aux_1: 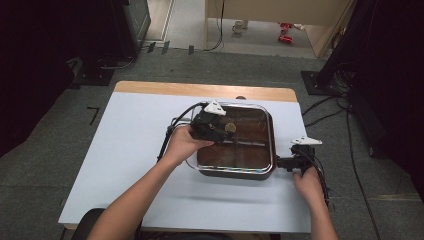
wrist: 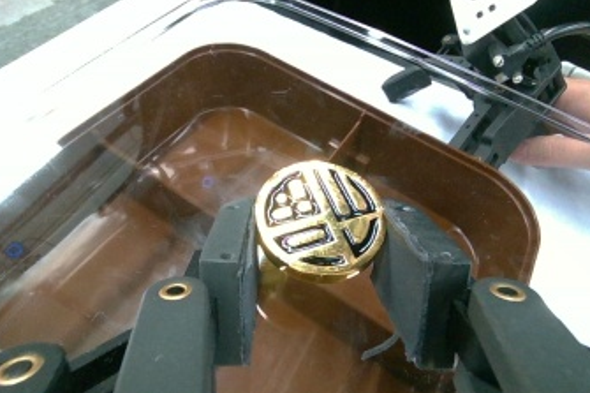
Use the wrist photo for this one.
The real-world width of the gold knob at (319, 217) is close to 3 centimetres.
